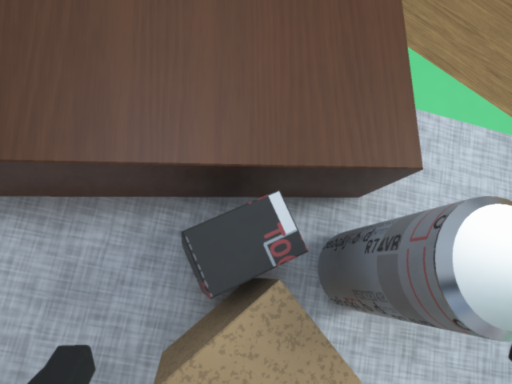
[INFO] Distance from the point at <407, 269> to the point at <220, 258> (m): 0.078
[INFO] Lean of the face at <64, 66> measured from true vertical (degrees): 90
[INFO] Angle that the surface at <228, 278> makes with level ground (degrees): 0
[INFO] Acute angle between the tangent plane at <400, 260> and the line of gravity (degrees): 0
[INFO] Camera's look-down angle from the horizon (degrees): 74
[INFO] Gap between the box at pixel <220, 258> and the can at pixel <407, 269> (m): 0.033
